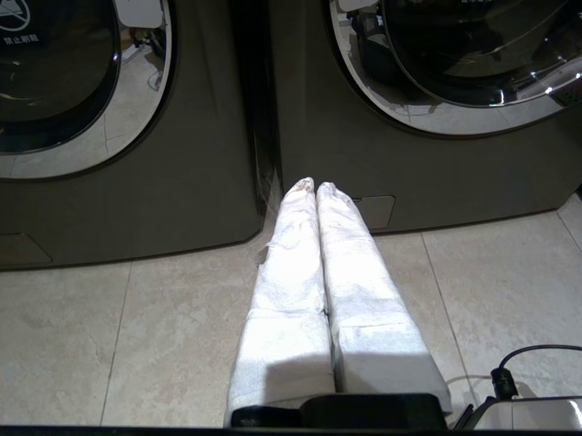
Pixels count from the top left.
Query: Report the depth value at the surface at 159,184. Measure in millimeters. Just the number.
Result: 709
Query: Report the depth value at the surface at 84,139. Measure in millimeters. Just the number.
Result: 580
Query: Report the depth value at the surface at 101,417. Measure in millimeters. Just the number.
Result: 722
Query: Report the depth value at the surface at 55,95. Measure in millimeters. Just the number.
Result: 529
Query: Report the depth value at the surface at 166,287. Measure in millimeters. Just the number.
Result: 866
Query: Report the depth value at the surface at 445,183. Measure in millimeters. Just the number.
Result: 796
